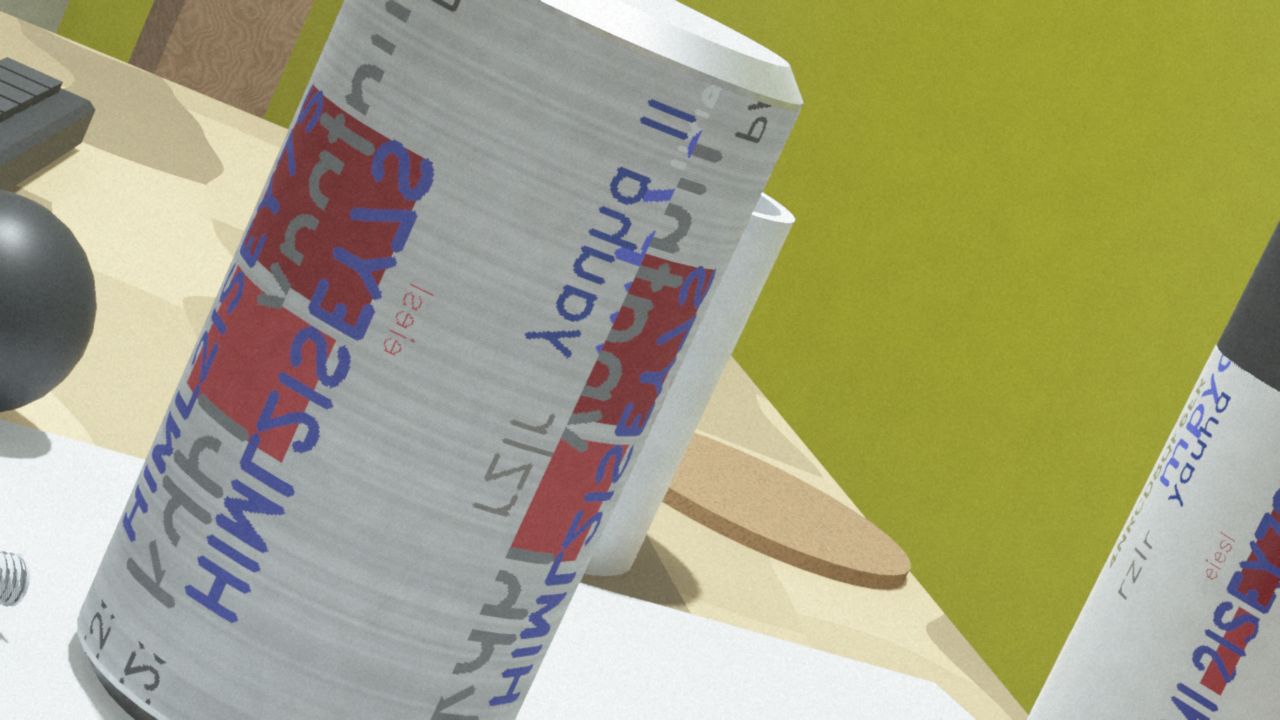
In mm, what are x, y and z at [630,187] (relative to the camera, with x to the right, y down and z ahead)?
(-1, -23, 384)

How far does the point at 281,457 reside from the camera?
39.2cm

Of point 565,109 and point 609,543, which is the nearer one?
point 565,109

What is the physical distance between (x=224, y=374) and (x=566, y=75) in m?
0.066

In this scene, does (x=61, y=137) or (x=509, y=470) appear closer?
(x=509, y=470)

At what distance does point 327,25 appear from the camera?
4350 millimetres

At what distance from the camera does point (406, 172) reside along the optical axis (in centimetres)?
38.4

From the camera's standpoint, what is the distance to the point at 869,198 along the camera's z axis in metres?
3.720

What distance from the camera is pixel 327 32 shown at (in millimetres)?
4348

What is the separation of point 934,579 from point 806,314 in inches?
15.94

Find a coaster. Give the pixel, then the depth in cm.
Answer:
[782,517], 70.5 cm

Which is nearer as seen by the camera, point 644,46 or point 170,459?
point 644,46

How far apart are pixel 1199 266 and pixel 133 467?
9.863ft

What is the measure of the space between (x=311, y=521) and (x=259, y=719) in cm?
2.9

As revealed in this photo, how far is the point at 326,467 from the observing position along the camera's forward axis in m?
0.390

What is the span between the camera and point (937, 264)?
3646 millimetres

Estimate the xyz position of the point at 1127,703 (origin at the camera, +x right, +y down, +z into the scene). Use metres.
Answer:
(0.060, 0.043, 0.354)

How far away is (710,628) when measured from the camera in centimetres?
59.1
